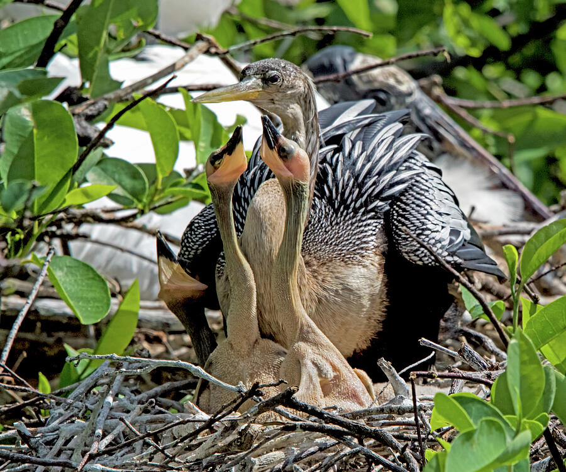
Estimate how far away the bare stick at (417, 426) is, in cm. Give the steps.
Edge pixels: (411, 375), (423, 466)
Actual span ≈ 9.4 cm
Span in pixels = √((423 − 411)² + (466 − 375)²) = 92 px
Focal length ≈ 10380 px
Depth = focal length × actual span / span in pixels = 10380 × 9.4 / 92 = 1060.6 cm
